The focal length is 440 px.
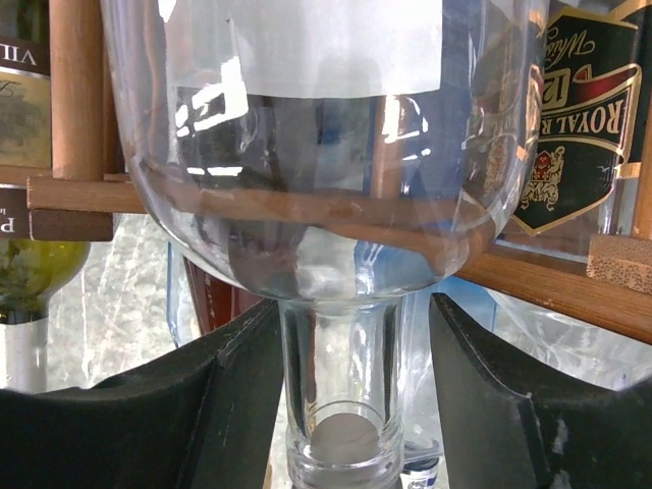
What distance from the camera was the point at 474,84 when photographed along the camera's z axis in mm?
80

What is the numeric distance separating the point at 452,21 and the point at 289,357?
89 millimetres

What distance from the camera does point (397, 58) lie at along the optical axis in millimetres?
75

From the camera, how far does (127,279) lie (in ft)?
1.499

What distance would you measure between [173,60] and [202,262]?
1.64 inches

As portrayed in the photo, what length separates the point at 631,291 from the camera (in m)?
0.071

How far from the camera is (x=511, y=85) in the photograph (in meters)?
0.084

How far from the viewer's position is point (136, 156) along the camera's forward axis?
9.6 cm

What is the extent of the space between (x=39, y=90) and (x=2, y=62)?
0.017m

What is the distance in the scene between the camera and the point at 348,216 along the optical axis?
85mm

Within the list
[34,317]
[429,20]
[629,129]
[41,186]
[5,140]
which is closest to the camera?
[429,20]

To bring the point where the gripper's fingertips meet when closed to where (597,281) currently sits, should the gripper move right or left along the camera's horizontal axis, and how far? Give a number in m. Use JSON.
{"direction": "right", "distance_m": 0.040}

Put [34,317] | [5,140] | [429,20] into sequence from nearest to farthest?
[429,20]
[5,140]
[34,317]

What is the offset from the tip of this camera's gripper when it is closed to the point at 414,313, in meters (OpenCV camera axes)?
(0.035, 0.018, 0.081)

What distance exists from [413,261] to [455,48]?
4.2 centimetres

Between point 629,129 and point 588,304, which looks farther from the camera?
point 629,129

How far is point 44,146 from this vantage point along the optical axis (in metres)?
0.248

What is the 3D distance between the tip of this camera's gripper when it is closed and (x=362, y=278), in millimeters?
57

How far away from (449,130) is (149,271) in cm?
41.2

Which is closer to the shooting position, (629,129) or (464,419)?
(464,419)

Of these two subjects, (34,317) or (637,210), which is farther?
(34,317)

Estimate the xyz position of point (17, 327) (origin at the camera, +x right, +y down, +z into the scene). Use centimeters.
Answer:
(-17.7, 4.8, 27.5)

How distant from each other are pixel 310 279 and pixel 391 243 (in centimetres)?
1.9

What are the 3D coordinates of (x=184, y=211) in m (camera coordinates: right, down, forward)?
(-0.028, -0.007, 0.093)

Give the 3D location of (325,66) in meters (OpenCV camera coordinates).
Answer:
(0.000, -0.030, 0.076)

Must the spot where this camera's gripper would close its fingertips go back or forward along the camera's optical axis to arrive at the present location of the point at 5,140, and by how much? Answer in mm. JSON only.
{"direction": "forward", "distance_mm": 90}

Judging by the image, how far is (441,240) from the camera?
9.0cm
